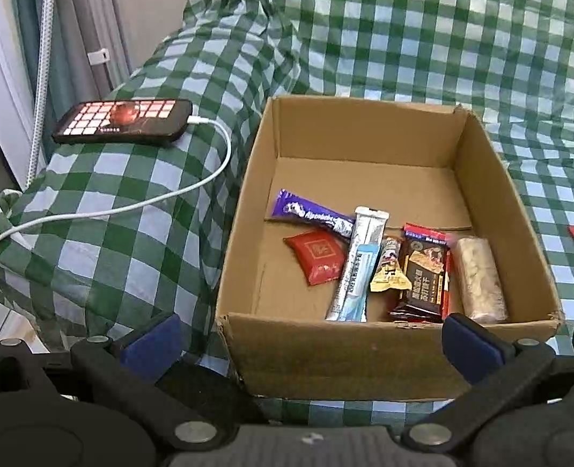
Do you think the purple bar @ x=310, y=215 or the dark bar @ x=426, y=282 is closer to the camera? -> the dark bar
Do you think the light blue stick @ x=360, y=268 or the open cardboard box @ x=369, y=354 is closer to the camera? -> the open cardboard box
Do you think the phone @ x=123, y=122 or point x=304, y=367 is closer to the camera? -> point x=304, y=367
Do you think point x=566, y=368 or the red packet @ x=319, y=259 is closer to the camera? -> point x=566, y=368
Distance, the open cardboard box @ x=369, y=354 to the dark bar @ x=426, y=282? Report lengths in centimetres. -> roughly 12.3 centimetres
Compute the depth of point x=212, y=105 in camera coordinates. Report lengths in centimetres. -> roughly 48.4 centimetres
